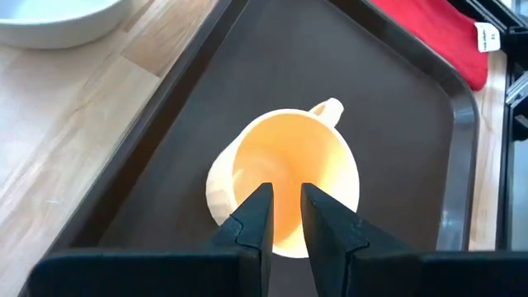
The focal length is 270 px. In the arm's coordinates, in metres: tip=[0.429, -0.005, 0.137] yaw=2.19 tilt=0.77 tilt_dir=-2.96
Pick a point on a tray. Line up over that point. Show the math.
Tray: at (281, 54)
Where the gripper would land: (219, 221)
Offset right in the image ≈ 0.055 m
Offset up in the image ≈ 0.175 m
Image right, in the arm's axes = (cos(yaw), sin(yaw)) = (cos(2.19), sin(2.19)) = (-0.580, 0.814)
Image up, in the arm's axes = (-sin(yaw), cos(yaw)) = (-0.814, -0.580)
Move = offset right × image right + offset up × image up = 0.055 × (-0.580, 0.814) + 0.175 × (-0.814, -0.580) = (-0.174, -0.057) m
Goal = tip + move = (0.429, -0.005) + (-0.174, -0.057) = (0.255, -0.062) m
Distance to move = √((-0.174)² + (-0.057)²) = 0.183 m
Lined up before the move (within 0.02 m)? 0.183 ≥ 0.02, so no
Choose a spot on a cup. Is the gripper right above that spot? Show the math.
Cup: at (289, 151)
Where the gripper would land: (219, 221)
Offset right in the image ≈ 0.042 m
Offset up in the image ≈ 0.051 m
Image right, in the arm's axes = (cos(yaw), sin(yaw)) = (cos(2.19), sin(2.19)) = (-0.580, 0.814)
Image up, in the arm's axes = (-sin(yaw), cos(yaw)) = (-0.814, -0.580)
Move = offset right × image right + offset up × image up = 0.042 × (-0.580, 0.814) + 0.051 × (-0.814, -0.580) = (-0.066, 0.005) m
Goal = tip + move = (0.429, -0.005) + (-0.066, 0.005) = (0.363, 0.000) m
Distance to move = √((-0.066)² + 0.005²) = 0.066 m
Lined up (within 0.02 m)? 0.066 ≥ 0.02, so no
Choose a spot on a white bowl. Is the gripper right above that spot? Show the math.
White bowl: at (43, 24)
Where the gripper would land: (219, 221)
Offset right in the image ≈ -0.124 m
Offset up in the image ≈ 0.100 m
Image right, in the arm's axes = (cos(yaw), sin(yaw)) = (cos(2.19), sin(2.19)) = (-0.580, 0.814)
Image up, in the arm's axes = (-sin(yaw), cos(yaw)) = (-0.814, -0.580)
Move = offset right × image right + offset up × image up = -0.124 × (-0.580, 0.814) + 0.100 × (-0.814, -0.580) = (-0.009, -0.159) m
Goal = tip + move = (0.429, -0.005) + (-0.009, -0.159) = (0.420, -0.164) m
Distance to move = √((-0.009)² + (-0.159)²) = 0.159 m
Lined up (within 0.02 m)? 0.159 ≥ 0.02, so no
